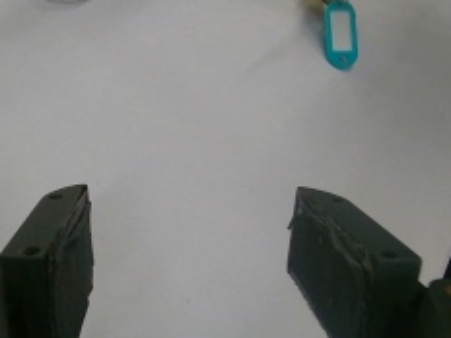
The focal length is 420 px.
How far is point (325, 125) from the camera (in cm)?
25.9
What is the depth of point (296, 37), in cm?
29.1
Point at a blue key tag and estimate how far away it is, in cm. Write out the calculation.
Position in the image: (341, 16)
Edge pixels: (325, 34), (356, 34)
Apparent size = 356 - 325 = 31 px
Physical size ≈ 2.2 cm
Distance = focal length · physical size / apparent size = 420 · 2.2 / 31 = 29.8 cm
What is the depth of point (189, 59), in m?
0.249
